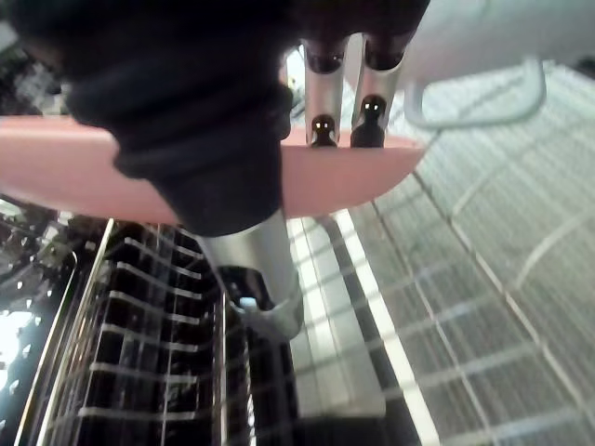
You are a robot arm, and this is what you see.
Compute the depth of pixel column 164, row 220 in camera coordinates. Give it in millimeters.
~84 mm.

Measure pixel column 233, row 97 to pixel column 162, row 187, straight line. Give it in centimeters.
~2.8 cm.

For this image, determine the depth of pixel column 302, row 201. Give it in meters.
~0.107 m.

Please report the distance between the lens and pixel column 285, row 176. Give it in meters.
~0.091 m.

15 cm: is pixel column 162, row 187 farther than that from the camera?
Nope.

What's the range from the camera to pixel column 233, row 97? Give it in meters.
~0.051 m.

